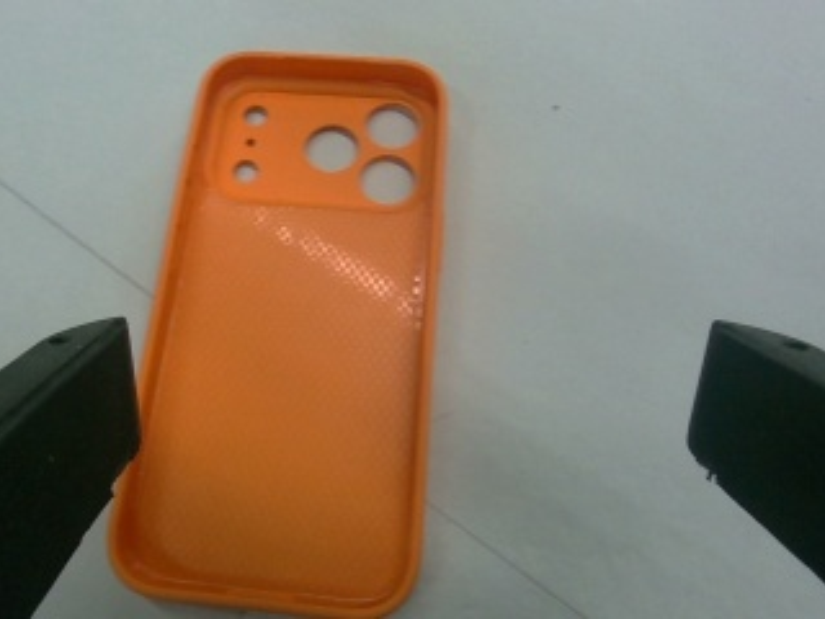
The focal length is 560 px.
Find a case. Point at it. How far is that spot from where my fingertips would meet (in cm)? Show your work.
Where the fingertips would meet: at (403, 352), depth ≈ 11.2 cm
Case: at (297, 349), depth ≈ 15.5 cm
Forward = object depth - fingertip depth = 15.5 - 11.2 = 4.3 cm
Right of the fingertips ≈ -2.6 cm
Down from the fingertips ≈ 0.2 cm
Total distance = sqrt(forward^2 + right^2 + down^2) = sqrt(4.3^2 + (-2.6)^2 + 0.2^2) = 5.0 cm
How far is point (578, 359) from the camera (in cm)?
15.3
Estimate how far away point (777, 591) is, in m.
0.134
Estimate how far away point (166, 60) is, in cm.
18.9
